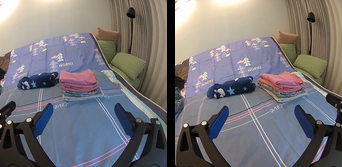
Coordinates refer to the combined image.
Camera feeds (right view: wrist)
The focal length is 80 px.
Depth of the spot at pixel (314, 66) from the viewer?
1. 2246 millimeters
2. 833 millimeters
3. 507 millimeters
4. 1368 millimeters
2
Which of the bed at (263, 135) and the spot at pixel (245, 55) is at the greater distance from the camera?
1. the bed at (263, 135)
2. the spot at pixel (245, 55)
2
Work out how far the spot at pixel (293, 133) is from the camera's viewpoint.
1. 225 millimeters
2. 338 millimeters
1
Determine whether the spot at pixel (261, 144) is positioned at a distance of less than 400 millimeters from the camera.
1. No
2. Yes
2
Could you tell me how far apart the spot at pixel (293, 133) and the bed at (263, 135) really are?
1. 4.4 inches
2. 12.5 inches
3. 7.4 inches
1
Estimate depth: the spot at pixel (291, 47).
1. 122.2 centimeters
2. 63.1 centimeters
1
